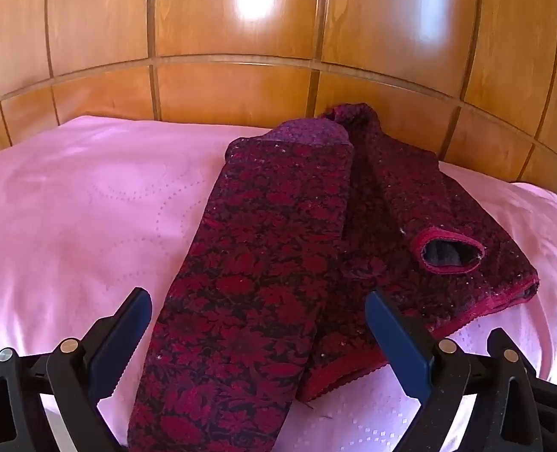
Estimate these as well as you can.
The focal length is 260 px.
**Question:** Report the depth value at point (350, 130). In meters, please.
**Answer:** 0.521 meters

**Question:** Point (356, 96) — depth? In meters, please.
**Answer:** 0.533 meters

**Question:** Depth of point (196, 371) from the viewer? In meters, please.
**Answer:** 0.152 meters

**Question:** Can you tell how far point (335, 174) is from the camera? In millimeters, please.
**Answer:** 327 millimeters

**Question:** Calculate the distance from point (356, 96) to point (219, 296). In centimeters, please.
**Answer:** 53.4 centimeters

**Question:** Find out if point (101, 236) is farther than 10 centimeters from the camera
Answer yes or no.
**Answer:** yes

